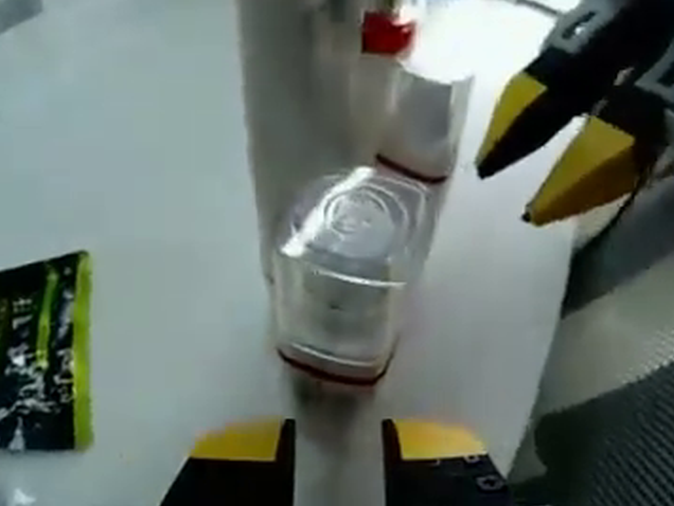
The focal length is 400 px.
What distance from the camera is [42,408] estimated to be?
145 mm

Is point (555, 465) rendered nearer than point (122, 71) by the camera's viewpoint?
Yes

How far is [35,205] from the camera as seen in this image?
0.232 meters

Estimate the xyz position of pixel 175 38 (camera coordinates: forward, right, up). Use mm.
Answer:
(436, -208, 277)

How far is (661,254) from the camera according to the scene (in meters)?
0.181

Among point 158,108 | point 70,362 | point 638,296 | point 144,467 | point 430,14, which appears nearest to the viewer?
point 144,467

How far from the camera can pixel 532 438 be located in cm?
15.7

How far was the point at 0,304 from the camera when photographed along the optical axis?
0.176m

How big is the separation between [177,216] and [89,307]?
0.078 metres

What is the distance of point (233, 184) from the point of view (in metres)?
0.253

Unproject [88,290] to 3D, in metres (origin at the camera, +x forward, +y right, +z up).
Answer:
(0.192, -0.138, -0.022)

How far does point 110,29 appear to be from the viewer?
49.1 centimetres

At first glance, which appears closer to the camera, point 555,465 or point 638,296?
point 555,465

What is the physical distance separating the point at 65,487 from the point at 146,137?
258mm

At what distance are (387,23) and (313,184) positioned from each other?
2.57 inches

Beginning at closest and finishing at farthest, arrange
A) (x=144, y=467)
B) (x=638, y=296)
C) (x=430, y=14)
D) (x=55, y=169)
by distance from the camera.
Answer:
(x=144, y=467)
(x=638, y=296)
(x=55, y=169)
(x=430, y=14)

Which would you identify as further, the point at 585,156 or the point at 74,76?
the point at 74,76

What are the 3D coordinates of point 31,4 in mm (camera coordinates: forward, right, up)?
(872, -1045, 855)

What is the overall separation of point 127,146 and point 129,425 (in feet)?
0.715

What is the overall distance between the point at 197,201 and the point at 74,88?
0.280 meters

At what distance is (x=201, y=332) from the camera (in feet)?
0.603

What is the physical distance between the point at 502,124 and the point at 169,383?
0.598ft

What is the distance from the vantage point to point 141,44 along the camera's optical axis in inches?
16.89
